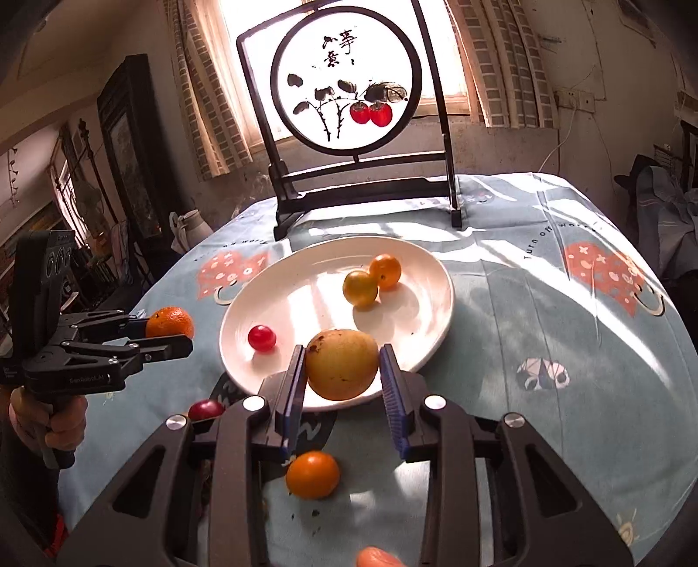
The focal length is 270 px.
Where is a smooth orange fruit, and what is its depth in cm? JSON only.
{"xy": [313, 473], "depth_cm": 14.4}
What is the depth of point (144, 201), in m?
1.298
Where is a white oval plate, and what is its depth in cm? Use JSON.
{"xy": [296, 298], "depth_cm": 34.2}
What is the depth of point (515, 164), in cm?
84.0
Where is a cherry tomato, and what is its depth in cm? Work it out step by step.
Position in the image: (260, 337)
Endpoints: (251, 328), (272, 348)
Size in the image = √((272 − 251)² + (348 − 328)²) = 29 px
Real size ≈ 3.0 cm
Distance = focal length × real size ÷ size in the image = 270 × 3.0 ÷ 29 = 27.9 cm
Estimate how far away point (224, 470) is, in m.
0.048
